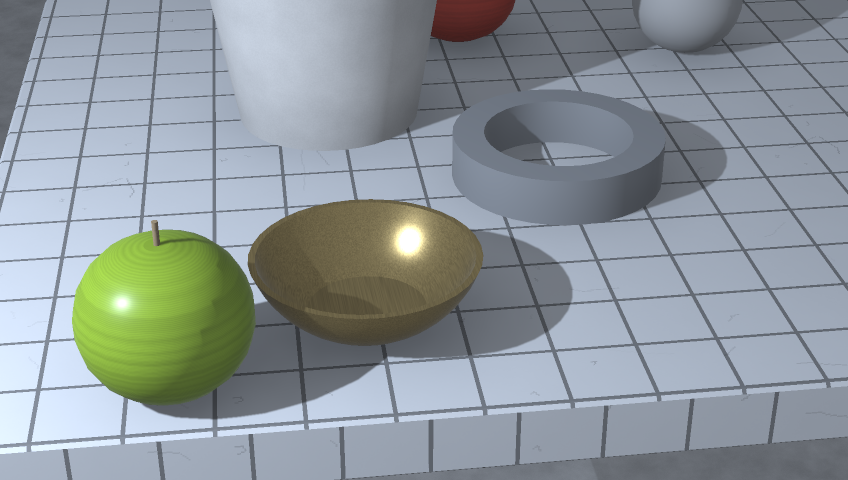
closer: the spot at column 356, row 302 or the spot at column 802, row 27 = The spot at column 356, row 302
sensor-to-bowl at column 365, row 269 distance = 64.6 centimetres
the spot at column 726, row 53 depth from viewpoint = 88.0 centimetres
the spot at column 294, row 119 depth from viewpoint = 75.4 centimetres
